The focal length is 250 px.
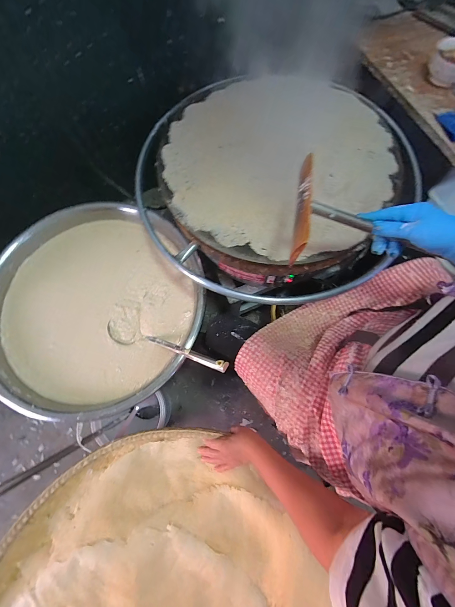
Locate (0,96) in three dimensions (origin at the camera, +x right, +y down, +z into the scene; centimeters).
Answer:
(-68.6, -62.6, 76.5)

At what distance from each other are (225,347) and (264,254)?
22.5 centimetres

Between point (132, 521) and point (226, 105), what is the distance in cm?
102.2

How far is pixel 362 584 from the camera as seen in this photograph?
0.22m

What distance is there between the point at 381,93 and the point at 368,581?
1.00m

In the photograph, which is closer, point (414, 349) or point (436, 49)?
point (414, 349)

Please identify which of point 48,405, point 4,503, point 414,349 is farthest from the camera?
point 4,503

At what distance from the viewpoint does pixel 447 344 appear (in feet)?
0.83

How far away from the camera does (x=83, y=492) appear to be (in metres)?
0.56

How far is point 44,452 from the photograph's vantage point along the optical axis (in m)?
0.92

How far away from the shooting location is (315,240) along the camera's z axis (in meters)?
0.55

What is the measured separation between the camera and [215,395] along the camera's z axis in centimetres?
99.1

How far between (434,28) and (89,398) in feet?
4.68

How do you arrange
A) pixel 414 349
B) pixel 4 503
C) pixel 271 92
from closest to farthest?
1. pixel 414 349
2. pixel 271 92
3. pixel 4 503

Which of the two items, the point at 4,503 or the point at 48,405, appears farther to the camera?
the point at 4,503

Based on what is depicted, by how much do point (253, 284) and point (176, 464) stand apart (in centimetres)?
50.1

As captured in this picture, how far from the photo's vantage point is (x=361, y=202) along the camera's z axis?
571 millimetres

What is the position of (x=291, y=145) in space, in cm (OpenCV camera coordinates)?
(16.2, -40.1, 64.2)

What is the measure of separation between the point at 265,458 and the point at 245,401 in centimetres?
51.7

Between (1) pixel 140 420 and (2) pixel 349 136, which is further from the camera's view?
(1) pixel 140 420

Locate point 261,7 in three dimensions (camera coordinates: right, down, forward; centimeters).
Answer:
(14.7, -128.5, 109.6)

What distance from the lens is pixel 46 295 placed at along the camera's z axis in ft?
2.39

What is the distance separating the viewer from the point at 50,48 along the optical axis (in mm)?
724
